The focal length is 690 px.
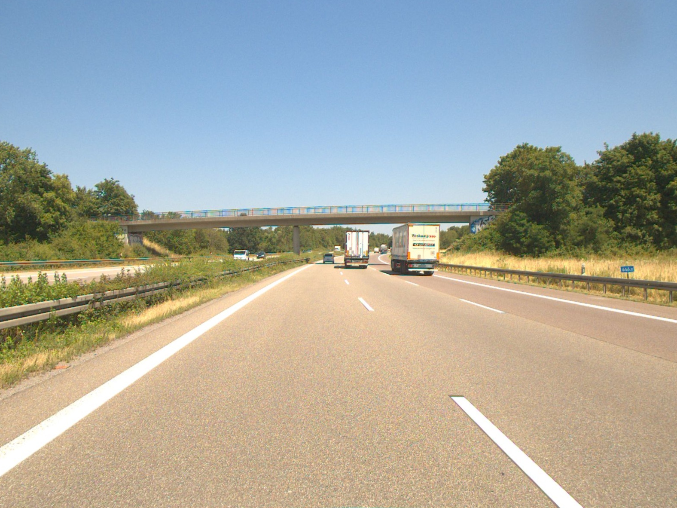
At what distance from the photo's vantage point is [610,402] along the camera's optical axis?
7.38 meters

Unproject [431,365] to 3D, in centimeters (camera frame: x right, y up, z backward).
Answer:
(129, -148, -965)

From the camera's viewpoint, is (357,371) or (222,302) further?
(222,302)

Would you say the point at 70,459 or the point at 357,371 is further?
the point at 357,371

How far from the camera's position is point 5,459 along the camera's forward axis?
5067mm

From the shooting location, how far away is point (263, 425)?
244 inches

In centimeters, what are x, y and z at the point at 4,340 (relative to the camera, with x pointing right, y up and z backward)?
(-523, -129, -1081)

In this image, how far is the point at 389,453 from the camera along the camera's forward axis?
545cm

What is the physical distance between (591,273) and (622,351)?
27.3 metres

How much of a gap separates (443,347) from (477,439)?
5783mm

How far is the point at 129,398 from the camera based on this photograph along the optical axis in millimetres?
7369

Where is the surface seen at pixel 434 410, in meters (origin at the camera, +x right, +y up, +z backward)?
(0.94, -1.47, -6.85)

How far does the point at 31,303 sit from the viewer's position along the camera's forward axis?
37.7 feet

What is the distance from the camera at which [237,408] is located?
6.92 m

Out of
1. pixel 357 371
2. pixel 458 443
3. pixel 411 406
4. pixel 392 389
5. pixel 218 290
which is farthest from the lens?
pixel 218 290

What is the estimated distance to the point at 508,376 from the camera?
8.95 m

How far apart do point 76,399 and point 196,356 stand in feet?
10.1

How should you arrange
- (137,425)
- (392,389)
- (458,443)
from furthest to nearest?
(392,389)
(137,425)
(458,443)

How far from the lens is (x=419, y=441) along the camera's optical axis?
573cm

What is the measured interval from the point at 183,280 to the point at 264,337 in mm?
11788

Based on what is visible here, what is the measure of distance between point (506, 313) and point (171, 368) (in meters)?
11.8

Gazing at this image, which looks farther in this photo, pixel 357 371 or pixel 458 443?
pixel 357 371

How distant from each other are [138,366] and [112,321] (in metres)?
5.05
